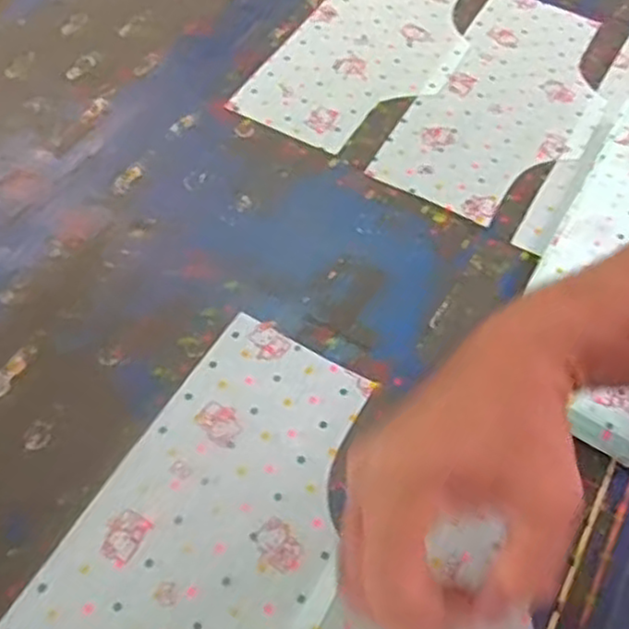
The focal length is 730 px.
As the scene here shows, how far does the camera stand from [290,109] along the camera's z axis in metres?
0.695

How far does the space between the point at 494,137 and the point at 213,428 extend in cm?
37.8

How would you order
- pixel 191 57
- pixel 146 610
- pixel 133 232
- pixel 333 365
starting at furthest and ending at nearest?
1. pixel 191 57
2. pixel 133 232
3. pixel 333 365
4. pixel 146 610

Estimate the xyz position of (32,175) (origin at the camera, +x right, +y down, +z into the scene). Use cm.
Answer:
(-24.4, -12.4, 65.1)

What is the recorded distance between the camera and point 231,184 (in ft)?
2.127

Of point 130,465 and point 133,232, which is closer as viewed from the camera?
point 130,465

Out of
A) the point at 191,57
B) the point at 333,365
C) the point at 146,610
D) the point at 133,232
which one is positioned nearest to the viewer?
the point at 146,610

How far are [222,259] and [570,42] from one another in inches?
17.64

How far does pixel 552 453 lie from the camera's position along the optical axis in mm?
296

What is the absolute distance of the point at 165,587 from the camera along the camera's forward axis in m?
0.487

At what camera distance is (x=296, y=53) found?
736 millimetres

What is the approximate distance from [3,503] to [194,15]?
520mm

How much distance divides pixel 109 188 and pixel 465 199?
0.316 metres

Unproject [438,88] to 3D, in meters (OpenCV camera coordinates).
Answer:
(0.125, -0.229, 0.706)

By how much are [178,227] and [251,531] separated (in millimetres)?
260

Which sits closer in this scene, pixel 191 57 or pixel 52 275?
pixel 52 275

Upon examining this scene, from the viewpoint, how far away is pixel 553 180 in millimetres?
644

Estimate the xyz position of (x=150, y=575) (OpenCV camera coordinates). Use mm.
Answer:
(-102, 163, 489)

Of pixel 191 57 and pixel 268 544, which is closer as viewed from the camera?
pixel 268 544

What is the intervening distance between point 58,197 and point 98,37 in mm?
219

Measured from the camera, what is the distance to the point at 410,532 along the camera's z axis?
0.291 meters

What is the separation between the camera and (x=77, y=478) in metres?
0.521

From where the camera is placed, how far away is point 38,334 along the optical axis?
0.574 metres
